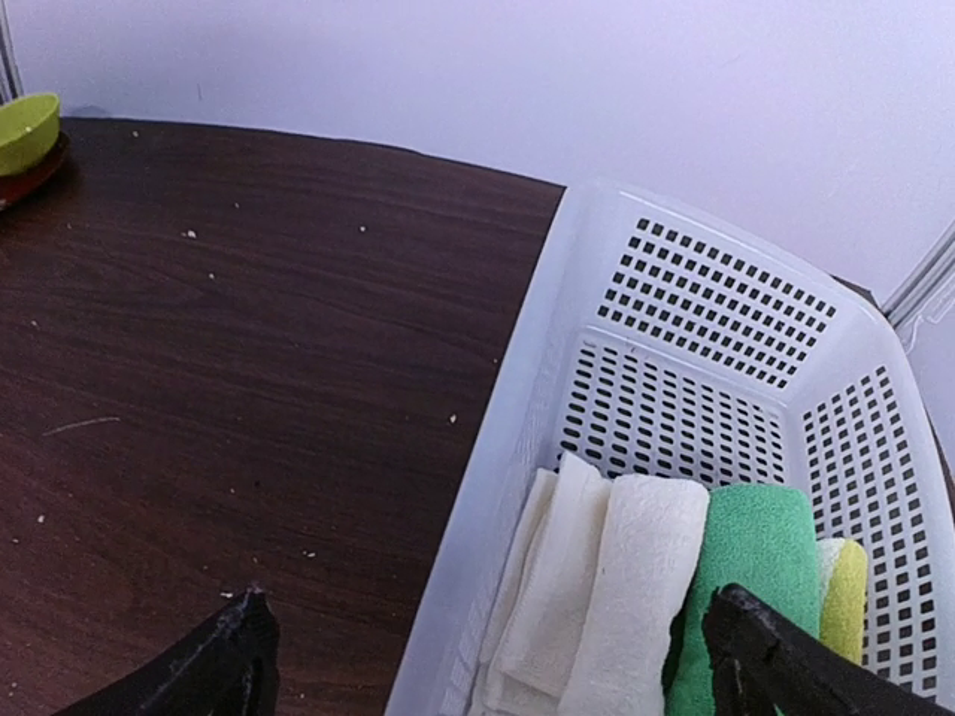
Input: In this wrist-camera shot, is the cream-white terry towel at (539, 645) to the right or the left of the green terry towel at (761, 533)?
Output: left
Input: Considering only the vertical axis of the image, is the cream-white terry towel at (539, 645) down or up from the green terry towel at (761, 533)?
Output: down
